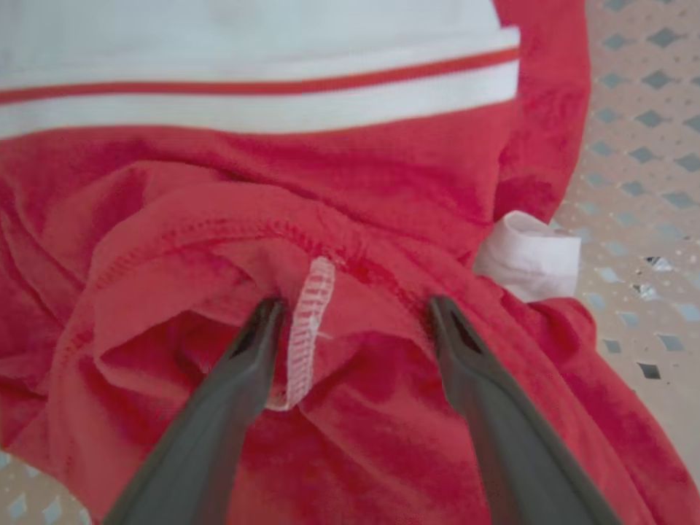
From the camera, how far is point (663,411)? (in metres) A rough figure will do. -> 0.11m
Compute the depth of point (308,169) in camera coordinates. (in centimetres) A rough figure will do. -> 12cm
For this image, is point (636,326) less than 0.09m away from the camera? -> no
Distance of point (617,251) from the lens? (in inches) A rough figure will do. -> 5in
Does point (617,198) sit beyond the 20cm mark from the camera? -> no
